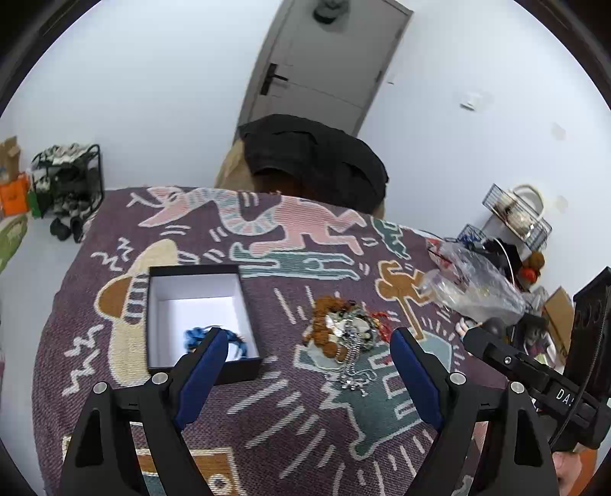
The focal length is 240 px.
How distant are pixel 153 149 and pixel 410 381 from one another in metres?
1.777

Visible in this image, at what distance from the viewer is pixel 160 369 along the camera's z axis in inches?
5.77

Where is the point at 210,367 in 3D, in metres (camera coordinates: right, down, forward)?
(-0.041, 0.044, 0.087)

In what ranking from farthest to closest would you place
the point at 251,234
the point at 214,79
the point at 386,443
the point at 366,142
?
the point at 366,142, the point at 214,79, the point at 251,234, the point at 386,443

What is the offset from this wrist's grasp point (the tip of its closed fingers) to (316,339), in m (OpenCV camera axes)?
(0.010, 0.052, 0.135)

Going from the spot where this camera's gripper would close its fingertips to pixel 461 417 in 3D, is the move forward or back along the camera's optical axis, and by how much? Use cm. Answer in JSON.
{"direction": "back", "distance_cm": 8.1}

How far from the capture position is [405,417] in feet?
0.763

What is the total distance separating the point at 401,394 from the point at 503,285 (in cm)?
37.2

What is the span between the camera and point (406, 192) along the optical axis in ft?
3.915

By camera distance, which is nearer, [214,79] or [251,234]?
[251,234]

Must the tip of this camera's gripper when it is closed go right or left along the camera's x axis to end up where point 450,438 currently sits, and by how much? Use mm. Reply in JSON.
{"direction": "right", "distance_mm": 41}

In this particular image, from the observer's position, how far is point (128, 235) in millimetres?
291

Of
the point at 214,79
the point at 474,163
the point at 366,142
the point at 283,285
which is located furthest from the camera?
the point at 366,142

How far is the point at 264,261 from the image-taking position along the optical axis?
14.05 inches

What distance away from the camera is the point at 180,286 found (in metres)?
0.240

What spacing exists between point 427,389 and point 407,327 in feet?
1.039

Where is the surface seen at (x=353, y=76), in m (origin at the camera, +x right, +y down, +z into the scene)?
(0.319, -1.324, 1.236)

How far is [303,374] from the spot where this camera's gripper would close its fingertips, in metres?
0.145

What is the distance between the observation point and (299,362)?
25.5cm

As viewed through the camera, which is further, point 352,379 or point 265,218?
point 265,218

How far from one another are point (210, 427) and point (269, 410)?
6.3 cm

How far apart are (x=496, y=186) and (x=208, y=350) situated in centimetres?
91.8

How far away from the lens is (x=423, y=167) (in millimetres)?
1071

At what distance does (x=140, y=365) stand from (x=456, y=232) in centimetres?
114.6

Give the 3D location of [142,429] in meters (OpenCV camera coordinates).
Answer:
(-0.153, 0.152, 0.135)

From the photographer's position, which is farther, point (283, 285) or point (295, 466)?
point (283, 285)

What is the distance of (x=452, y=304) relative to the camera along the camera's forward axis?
14.96 inches
